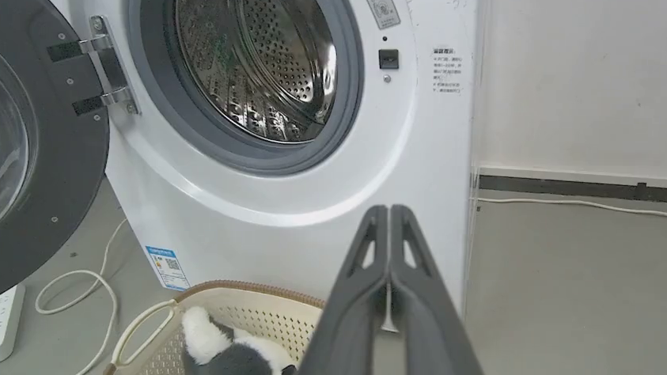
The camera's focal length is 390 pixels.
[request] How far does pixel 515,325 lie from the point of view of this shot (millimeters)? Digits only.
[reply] 667
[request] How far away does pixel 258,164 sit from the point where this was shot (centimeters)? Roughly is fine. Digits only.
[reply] 60
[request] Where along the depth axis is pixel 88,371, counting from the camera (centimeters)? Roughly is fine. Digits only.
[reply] 73
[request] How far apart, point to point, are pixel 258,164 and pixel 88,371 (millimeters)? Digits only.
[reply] 508
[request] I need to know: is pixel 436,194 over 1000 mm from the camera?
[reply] no
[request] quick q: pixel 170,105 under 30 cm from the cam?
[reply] no
